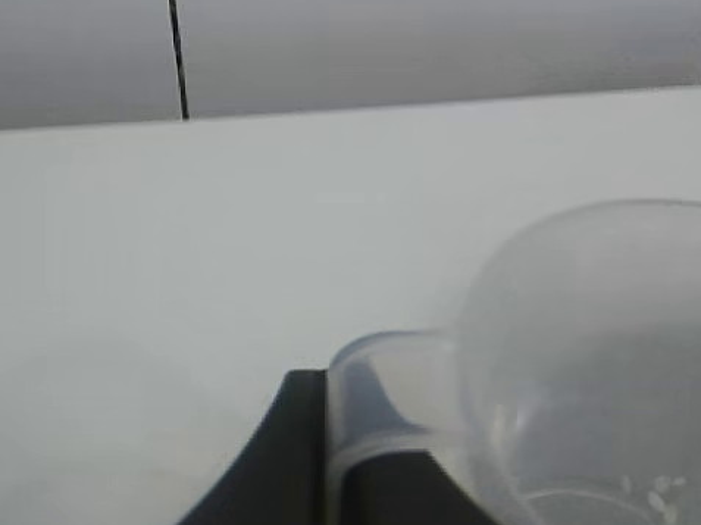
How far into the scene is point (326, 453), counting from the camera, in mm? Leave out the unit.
105
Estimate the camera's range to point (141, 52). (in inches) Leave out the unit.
18.0
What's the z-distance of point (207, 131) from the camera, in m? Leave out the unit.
0.428
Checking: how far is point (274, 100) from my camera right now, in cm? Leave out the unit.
49.8
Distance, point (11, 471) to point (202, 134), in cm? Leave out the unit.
22.3
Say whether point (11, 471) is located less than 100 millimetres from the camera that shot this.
Nope.
